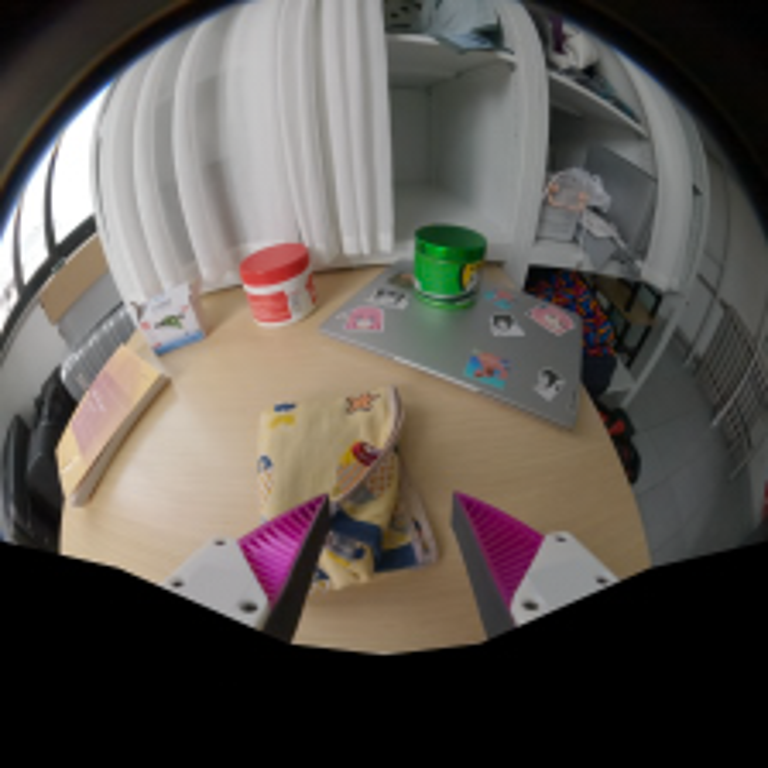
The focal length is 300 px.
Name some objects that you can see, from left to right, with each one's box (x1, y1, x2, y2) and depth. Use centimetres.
small white box: [130, 281, 206, 357], 34.3 cm
red and white jar: [240, 243, 315, 326], 33.3 cm
yellow patterned cloth: [257, 387, 439, 590], 24.9 cm
silver laptop: [322, 261, 583, 429], 32.1 cm
green jar: [415, 223, 487, 309], 32.0 cm
colorful patterned bag: [525, 271, 617, 357], 71.9 cm
clear plastic bag: [538, 168, 610, 243], 40.3 cm

